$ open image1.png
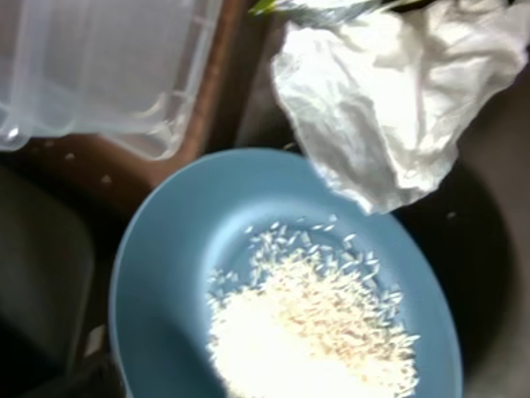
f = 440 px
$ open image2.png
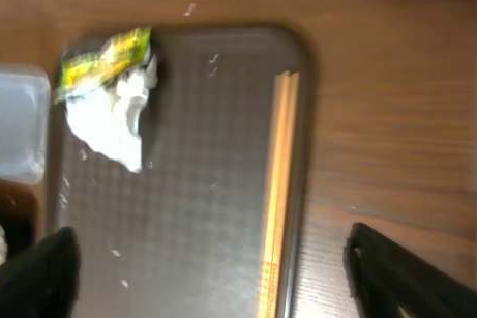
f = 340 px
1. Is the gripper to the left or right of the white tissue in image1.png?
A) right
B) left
B
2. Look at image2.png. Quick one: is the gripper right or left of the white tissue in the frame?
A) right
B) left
A
